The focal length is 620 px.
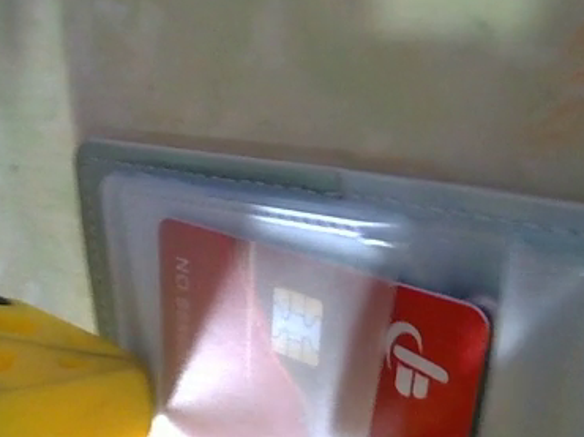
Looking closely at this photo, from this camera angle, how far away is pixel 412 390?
80 mm

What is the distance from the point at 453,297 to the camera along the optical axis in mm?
76

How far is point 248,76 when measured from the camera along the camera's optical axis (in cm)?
9.2

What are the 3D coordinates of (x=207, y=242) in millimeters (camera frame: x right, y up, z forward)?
(-14, -4, 100)

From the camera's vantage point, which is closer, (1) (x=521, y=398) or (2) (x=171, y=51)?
(1) (x=521, y=398)

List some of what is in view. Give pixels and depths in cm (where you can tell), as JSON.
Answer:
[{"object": "clear sleeve", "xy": [251, 234]}, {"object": "red credit card", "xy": [425, 423], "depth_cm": 8.0}]

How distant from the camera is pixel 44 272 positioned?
14.1 cm

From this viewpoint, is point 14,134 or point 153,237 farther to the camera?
point 14,134

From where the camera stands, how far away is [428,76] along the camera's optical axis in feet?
0.250

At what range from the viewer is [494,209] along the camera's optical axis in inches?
2.91

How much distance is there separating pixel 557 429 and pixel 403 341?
0.021 m

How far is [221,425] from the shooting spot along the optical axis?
10.5cm

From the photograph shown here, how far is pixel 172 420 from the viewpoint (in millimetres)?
115

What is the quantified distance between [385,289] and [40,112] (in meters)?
0.084

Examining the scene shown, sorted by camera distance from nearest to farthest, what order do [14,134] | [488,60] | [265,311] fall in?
[488,60]
[265,311]
[14,134]

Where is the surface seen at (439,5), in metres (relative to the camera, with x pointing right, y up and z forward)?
(0.017, 0.025, 0.073)
